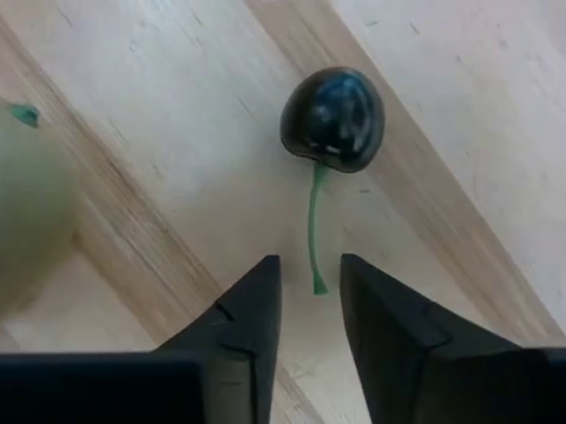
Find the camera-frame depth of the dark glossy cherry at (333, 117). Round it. 9 centimetres
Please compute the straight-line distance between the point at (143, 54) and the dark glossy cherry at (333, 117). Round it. 6 centimetres
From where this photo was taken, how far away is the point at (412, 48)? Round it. 11 centimetres
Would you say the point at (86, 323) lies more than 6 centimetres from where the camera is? Yes
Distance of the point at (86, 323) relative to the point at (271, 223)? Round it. 6 centimetres
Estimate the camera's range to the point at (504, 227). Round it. 11 centimetres
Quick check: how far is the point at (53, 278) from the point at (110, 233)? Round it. 2 centimetres
